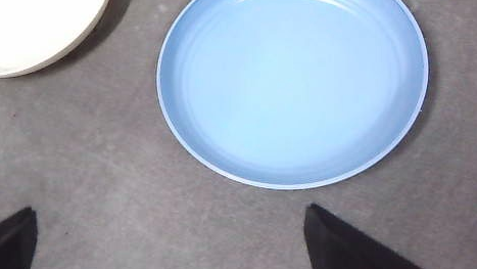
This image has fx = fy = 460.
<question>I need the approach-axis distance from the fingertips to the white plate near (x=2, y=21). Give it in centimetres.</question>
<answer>36.4 centimetres</answer>
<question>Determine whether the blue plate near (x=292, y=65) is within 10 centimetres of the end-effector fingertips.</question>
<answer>no</answer>
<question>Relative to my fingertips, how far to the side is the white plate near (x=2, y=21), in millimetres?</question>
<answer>left: 170 millimetres</answer>
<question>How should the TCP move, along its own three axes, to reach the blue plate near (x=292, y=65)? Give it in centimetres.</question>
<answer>right: 9.9 centimetres / down: 3.0 centimetres / forward: 25.7 centimetres</answer>
